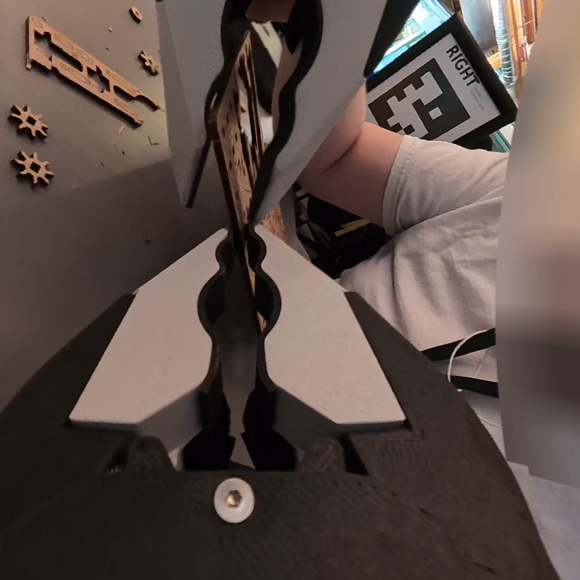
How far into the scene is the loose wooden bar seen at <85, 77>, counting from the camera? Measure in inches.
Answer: 6.3 in
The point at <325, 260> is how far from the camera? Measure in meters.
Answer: 2.356 m
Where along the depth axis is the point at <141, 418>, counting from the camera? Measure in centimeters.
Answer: 6.4 cm
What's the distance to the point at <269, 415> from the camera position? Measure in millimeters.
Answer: 77 mm
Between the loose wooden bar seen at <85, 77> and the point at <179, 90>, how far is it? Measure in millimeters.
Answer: 103 mm
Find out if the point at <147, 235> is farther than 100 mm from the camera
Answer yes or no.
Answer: yes
